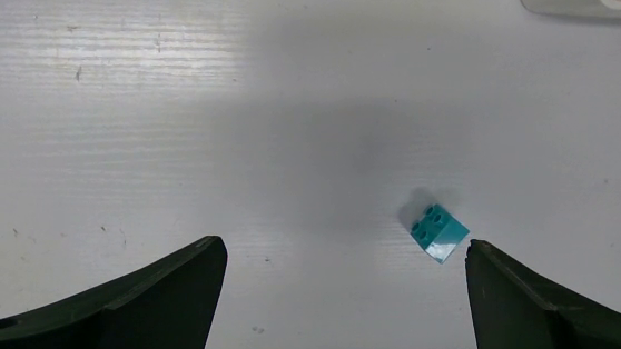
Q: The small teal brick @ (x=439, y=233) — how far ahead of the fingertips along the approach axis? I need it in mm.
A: 95
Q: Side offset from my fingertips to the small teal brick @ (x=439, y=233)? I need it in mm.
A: right 63
